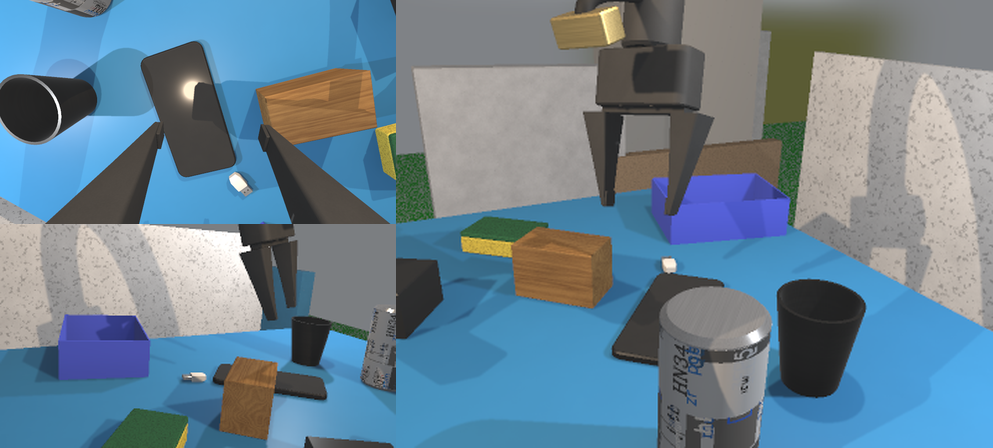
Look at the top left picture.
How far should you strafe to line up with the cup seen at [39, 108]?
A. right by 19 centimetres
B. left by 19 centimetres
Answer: B.
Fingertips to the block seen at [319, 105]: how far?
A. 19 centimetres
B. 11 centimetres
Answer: B.
